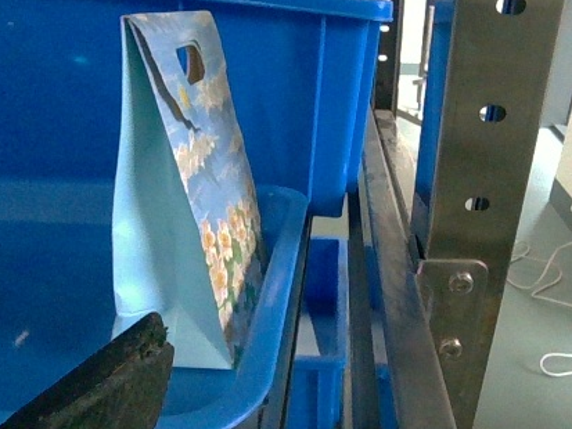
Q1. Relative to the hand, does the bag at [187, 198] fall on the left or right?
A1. I'd say left.

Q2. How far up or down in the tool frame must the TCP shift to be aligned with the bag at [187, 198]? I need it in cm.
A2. The gripper should go 4.3 centimeters down.

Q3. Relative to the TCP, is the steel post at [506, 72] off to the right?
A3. Yes.

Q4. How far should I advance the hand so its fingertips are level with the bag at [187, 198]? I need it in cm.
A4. It's 12.6 centimeters.

